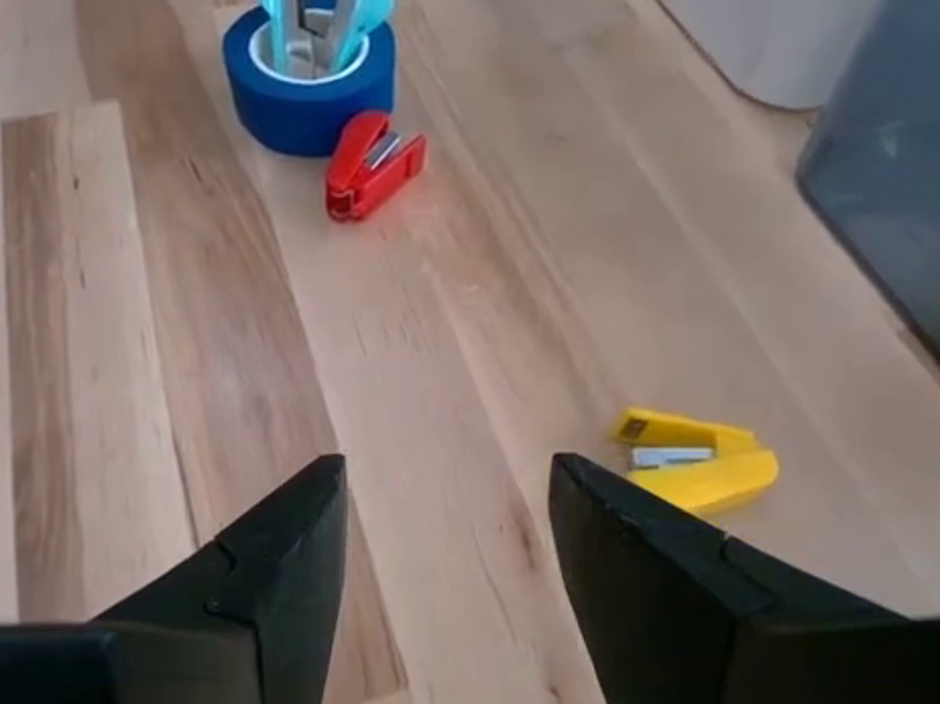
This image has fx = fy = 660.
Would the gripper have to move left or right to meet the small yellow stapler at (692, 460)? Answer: right
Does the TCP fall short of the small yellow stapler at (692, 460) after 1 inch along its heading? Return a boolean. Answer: True
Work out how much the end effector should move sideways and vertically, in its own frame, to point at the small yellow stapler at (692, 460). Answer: 64 mm right, 26 mm down
